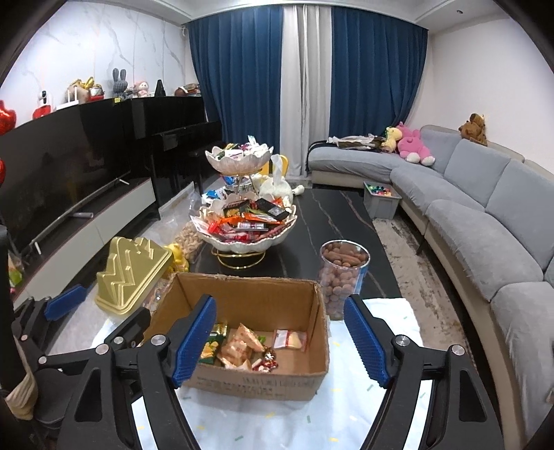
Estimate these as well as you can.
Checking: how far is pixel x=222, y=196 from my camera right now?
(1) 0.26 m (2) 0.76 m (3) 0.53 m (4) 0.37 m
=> 2
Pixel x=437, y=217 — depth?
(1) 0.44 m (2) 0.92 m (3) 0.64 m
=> 2
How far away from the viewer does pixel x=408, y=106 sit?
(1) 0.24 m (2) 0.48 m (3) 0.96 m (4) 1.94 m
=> 4
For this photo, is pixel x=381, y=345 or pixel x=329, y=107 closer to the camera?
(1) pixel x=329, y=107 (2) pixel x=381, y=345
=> 2
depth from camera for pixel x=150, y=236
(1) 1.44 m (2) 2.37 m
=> 1
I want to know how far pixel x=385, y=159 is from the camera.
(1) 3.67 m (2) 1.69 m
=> 2
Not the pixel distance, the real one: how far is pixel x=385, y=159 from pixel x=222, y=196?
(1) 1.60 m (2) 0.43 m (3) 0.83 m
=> 1
